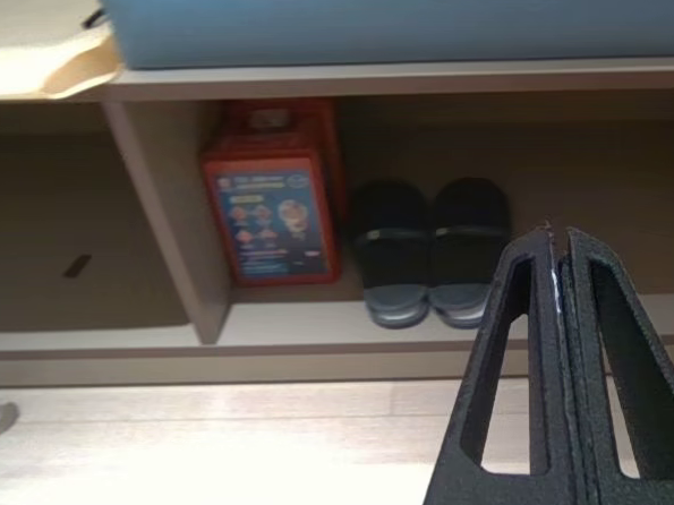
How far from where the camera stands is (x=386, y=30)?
67.7 centimetres

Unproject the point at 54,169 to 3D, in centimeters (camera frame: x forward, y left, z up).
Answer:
(130.6, 43.7, 13.2)

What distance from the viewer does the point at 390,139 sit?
123.9 centimetres

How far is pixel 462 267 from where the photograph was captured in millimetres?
939

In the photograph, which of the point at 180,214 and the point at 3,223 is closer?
the point at 180,214

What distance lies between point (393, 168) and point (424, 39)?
0.51 metres

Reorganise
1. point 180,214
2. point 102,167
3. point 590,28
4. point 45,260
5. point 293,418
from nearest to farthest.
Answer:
point 590,28 < point 180,214 < point 293,418 < point 45,260 < point 102,167

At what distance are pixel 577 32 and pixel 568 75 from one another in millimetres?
39

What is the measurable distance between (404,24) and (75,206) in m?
0.72

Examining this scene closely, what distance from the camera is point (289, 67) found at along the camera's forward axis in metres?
0.71

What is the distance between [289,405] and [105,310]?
274 millimetres

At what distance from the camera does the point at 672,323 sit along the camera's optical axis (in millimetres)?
847

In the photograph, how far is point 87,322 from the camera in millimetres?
1019

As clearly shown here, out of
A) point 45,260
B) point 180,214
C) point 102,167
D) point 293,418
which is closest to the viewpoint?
point 180,214

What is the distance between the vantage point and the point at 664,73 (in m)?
0.63

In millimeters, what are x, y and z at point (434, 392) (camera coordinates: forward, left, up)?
(928, -127, -177)

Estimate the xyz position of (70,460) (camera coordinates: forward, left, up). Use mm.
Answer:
(948, 307, -249)

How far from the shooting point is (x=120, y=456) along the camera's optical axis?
0.94 metres

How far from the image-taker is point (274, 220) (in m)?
0.94

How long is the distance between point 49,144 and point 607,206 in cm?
93.5

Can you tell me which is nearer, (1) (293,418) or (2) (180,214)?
(2) (180,214)

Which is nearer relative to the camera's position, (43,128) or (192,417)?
(192,417)

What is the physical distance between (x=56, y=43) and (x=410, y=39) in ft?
1.09
